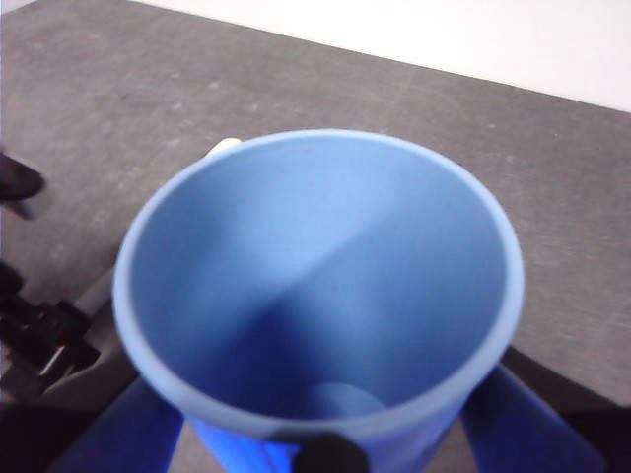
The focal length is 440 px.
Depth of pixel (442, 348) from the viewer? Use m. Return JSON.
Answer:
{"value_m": 0.11}
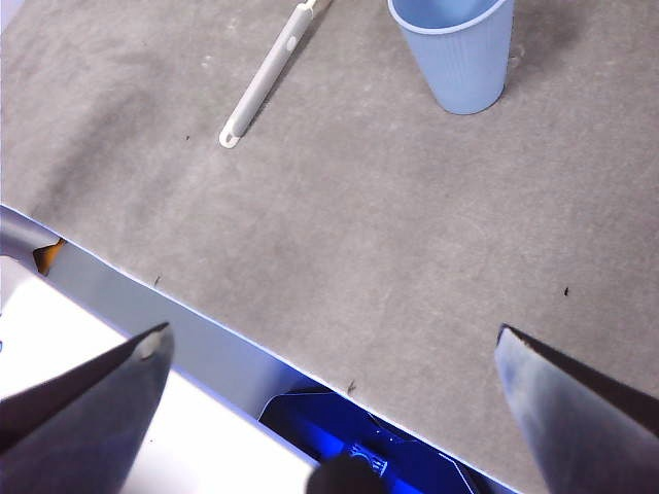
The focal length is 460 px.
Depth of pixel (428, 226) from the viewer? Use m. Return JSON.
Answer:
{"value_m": 0.36}
